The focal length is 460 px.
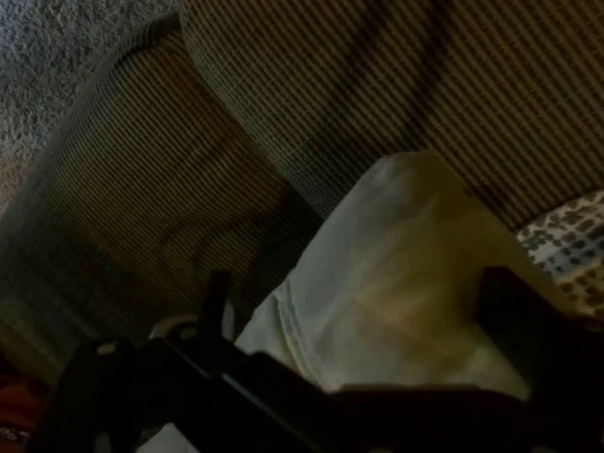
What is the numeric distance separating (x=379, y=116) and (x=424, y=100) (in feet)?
0.097

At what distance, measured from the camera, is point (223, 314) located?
0.127 m

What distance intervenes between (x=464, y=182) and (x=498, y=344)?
17.4 cm

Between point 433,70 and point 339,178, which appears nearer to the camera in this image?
point 433,70

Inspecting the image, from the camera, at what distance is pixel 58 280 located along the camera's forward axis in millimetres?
511

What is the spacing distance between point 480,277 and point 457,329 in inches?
0.81

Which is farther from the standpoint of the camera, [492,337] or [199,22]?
[199,22]

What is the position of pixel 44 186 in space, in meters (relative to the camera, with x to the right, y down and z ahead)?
(-0.260, -0.041, 0.452)

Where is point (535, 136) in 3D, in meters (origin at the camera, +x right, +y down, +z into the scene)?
(0.138, -0.053, 0.283)

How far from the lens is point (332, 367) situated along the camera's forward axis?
182mm

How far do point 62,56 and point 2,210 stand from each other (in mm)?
512

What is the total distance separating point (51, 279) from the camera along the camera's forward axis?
1.688 feet

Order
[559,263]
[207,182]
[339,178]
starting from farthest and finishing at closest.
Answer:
[207,182] > [339,178] > [559,263]

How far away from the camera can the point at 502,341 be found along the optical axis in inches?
5.88

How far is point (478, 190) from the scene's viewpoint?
30.7 cm

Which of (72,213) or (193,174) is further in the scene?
(72,213)

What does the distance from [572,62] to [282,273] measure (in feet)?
0.856

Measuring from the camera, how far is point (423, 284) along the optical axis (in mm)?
170

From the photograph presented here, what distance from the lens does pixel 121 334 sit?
20.70 inches

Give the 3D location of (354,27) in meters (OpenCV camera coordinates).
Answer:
(0.032, -0.123, 0.289)

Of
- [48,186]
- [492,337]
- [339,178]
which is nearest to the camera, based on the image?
[492,337]

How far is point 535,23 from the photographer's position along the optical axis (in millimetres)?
259

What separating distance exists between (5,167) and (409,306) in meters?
1.232
